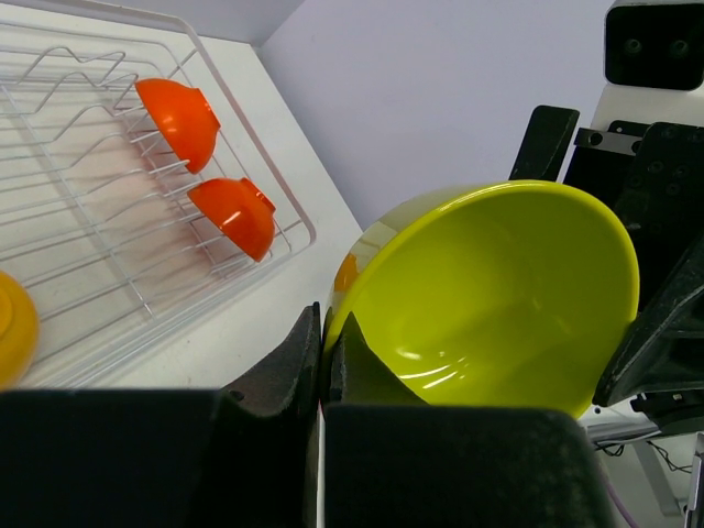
**Let me check the distance from the rack at (99,275) to the point at (682,230). In inches, please. Round it.**
18 in

**How far away from the viewer does the rack at (99,275) sit, in inches? Round it.**
17 in

**If you measured from the camera, would the point at (191,136) or the point at (594,374) be closer?**
the point at (594,374)

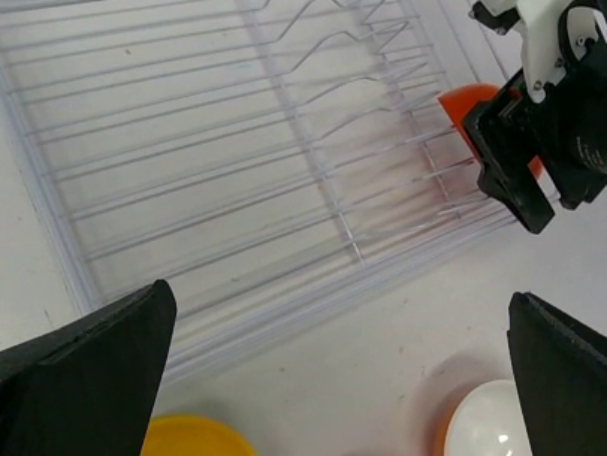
**Let me check the distance from the point at (136,245) to the point at (50,410). In inches, please. Round it.**
13 in

**How far away from the viewer does the point at (50,410) sit, in inches? Round it.**
4 in

**If you measured from the camera, would the point at (253,210) or the point at (573,68) be closer?**
the point at (573,68)

